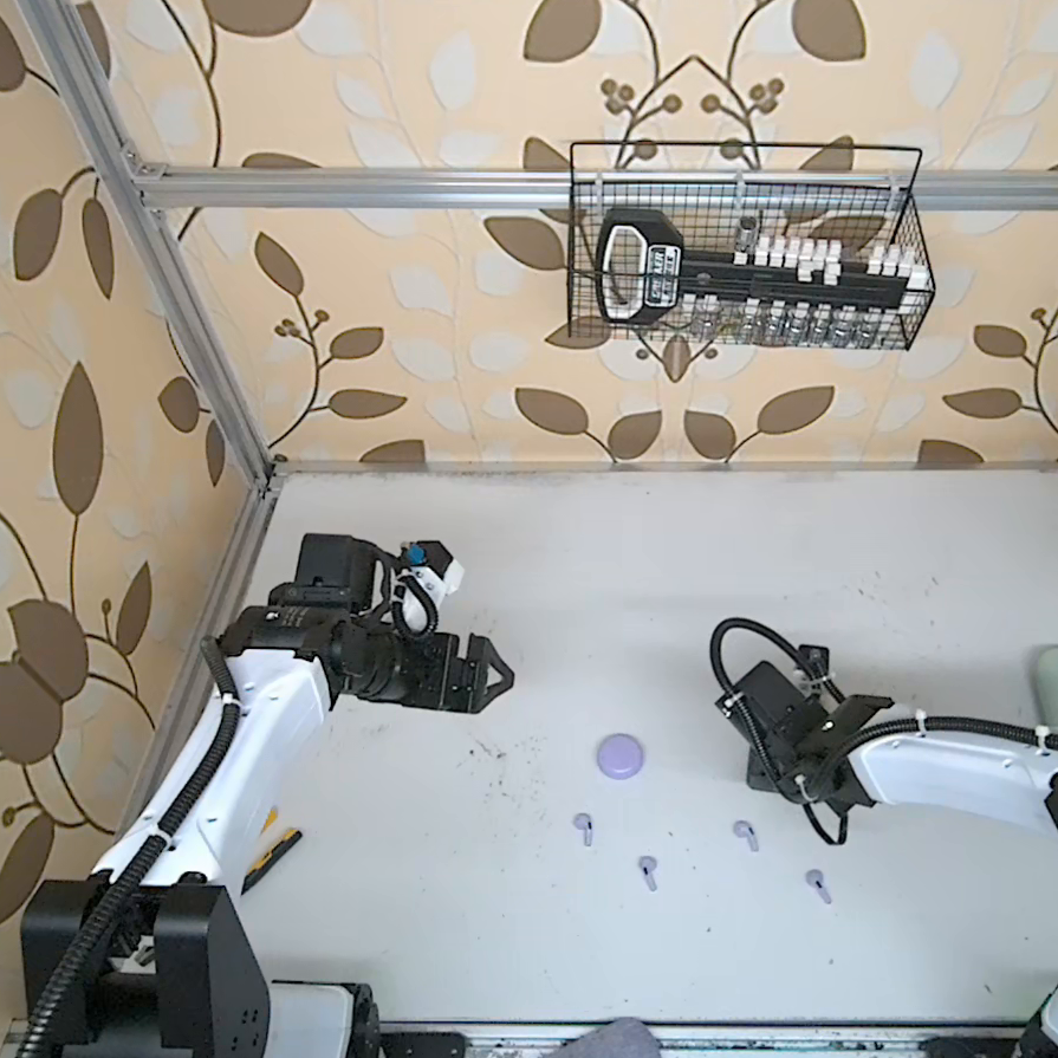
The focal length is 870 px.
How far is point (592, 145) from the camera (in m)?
0.895
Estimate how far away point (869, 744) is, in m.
0.640
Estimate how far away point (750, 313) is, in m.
0.879
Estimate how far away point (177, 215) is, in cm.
98.2
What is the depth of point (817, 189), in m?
0.916
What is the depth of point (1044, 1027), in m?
0.646
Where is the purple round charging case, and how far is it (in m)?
(620, 755), 0.941 m
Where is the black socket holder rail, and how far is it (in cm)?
(648, 271), 84.9 cm
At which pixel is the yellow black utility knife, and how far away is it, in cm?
(294, 835), 89.2 cm
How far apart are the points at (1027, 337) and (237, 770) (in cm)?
102.7
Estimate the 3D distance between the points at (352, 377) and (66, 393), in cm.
35.6
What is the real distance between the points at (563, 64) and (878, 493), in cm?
67.5
